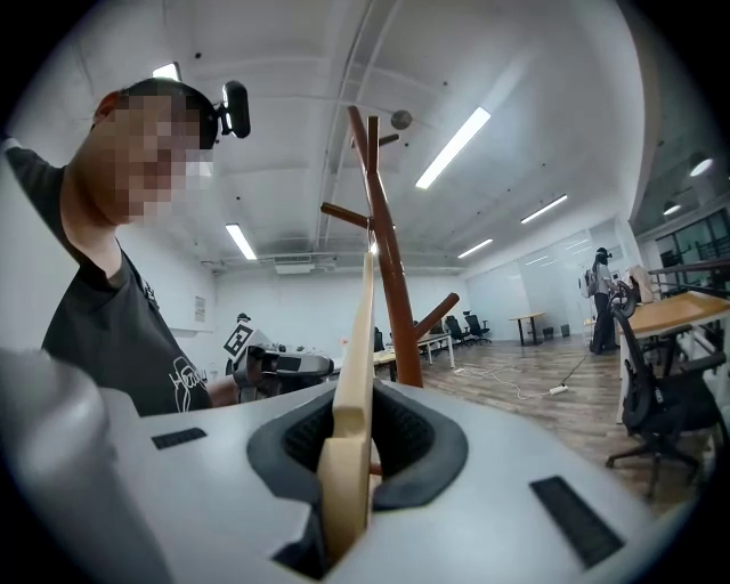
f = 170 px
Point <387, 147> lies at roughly 2.09 metres from the camera.
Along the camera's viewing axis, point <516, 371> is 2.09 metres out.
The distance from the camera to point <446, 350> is 4.87 metres.
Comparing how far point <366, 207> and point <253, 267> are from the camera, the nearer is point <366, 207>.
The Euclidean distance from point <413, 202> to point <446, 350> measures 4.28 metres.
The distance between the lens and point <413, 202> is 3.39 metres.
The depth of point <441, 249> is 5.31 metres.
